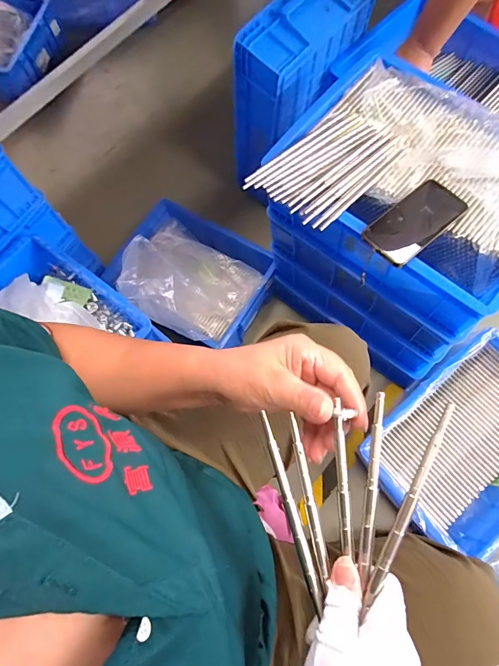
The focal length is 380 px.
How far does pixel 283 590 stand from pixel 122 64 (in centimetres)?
153.6

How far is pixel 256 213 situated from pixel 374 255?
57.4 centimetres

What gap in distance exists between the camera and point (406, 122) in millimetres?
620

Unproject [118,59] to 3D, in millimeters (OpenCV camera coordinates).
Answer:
(-409, -857, 1360)

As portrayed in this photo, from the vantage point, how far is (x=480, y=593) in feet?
1.044

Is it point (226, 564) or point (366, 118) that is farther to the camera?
point (366, 118)

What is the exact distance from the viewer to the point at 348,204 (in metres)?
0.559

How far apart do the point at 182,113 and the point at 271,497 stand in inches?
45.44

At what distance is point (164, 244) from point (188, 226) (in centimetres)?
7.7

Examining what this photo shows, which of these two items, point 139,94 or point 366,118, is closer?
point 366,118

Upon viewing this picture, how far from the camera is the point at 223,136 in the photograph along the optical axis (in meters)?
1.153

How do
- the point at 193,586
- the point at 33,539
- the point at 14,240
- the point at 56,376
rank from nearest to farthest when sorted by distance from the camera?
the point at 33,539 < the point at 193,586 < the point at 56,376 < the point at 14,240

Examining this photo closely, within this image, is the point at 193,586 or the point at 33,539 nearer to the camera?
the point at 33,539

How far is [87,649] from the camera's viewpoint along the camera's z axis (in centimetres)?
16.5

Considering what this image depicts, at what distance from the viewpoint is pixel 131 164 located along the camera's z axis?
1240 millimetres

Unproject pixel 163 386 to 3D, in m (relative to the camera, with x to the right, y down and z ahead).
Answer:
(-0.074, 0.050, 0.334)

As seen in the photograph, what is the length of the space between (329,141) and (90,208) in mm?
848

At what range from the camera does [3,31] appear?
4.050 ft

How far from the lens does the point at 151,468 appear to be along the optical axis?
0.248m

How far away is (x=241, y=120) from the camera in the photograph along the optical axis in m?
0.907

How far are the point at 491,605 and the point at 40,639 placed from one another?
0.374m

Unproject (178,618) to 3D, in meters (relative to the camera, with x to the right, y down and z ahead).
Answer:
(-0.038, 0.157, 0.192)

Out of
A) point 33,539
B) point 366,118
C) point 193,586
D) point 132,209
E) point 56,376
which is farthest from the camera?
point 132,209
